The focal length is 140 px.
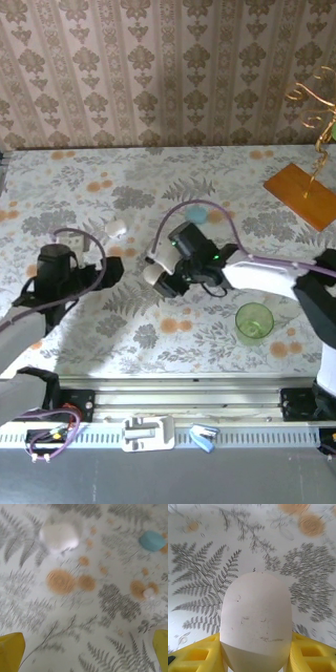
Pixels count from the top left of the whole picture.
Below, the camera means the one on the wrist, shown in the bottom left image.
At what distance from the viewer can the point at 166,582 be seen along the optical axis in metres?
0.297

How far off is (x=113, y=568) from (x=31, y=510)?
16.9cm

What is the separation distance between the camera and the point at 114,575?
244 mm

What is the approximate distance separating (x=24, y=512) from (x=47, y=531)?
0.201ft

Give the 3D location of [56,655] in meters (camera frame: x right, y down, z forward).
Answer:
(-0.032, 0.079, 0.160)

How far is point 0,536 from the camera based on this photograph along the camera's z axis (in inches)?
7.35

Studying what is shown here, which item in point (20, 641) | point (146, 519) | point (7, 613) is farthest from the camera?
point (146, 519)

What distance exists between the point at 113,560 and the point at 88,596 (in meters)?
0.097

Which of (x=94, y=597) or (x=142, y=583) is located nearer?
(x=94, y=597)

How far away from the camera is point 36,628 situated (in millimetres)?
163

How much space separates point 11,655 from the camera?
77 millimetres

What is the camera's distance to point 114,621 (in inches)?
8.20

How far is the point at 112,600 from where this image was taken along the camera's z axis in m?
0.222

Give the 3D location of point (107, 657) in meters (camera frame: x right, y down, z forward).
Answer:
(0.032, 0.094, 0.183)

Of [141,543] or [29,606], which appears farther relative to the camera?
[141,543]

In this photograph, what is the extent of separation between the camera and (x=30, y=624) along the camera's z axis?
0.530 ft

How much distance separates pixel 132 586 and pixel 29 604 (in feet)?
0.584

